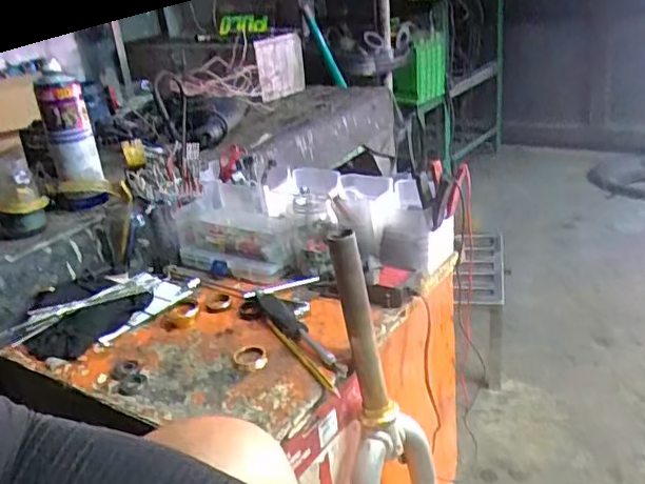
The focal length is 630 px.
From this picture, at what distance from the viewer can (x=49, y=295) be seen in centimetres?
81.5

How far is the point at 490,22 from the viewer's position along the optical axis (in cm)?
196.0

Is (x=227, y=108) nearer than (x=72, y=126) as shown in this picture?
No

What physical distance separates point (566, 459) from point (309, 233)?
2.314 feet

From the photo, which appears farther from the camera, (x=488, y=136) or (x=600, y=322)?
(x=488, y=136)

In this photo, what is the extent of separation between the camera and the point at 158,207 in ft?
2.935

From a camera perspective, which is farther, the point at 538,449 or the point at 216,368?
the point at 538,449

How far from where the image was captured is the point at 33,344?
74.4 centimetres

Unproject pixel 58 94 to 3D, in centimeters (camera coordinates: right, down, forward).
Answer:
(-37.6, -21.1, 89.4)

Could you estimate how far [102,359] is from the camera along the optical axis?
0.717m

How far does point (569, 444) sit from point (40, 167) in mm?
1075

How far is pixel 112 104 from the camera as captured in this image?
5.004 ft

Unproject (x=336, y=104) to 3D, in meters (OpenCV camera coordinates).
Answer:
(0.032, -0.307, 1.401)

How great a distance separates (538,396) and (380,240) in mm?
722

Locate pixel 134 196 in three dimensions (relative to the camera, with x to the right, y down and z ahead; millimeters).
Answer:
(-267, -65, 891)

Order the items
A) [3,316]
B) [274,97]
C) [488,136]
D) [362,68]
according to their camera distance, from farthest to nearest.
1. [488,136]
2. [362,68]
3. [274,97]
4. [3,316]

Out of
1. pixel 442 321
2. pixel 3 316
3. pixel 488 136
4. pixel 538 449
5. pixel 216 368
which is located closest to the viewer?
pixel 216 368

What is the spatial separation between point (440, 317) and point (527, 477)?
1.494 feet

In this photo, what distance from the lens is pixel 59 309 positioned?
0.770 metres

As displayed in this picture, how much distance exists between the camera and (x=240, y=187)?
933 millimetres

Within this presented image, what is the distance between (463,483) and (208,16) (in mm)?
1260

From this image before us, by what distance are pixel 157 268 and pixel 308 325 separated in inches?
10.99

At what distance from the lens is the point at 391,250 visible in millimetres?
812
